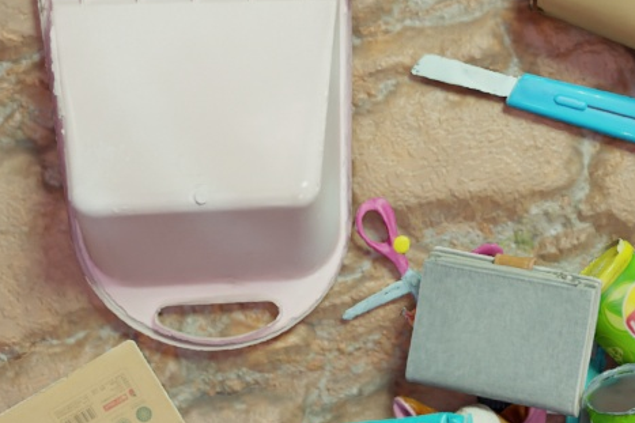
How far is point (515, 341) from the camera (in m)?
0.884
